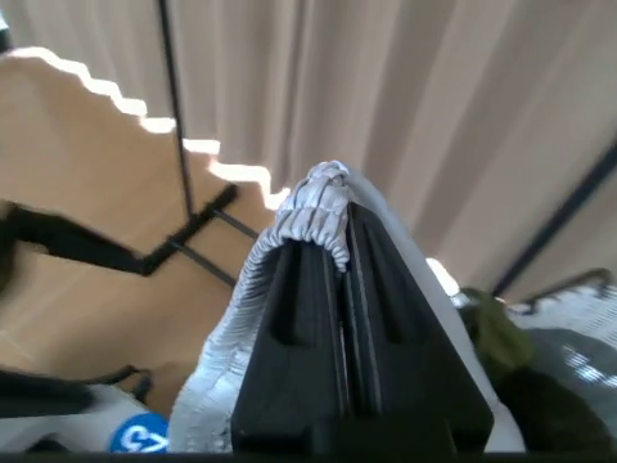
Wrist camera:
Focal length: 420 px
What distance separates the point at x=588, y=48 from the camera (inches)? 25.4 in
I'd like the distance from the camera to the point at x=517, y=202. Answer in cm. 90.0 cm
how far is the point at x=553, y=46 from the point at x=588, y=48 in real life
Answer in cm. 4.7 cm
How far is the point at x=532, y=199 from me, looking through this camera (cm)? 88.0 cm
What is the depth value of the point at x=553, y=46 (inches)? 26.2 in
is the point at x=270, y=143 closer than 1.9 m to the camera yes
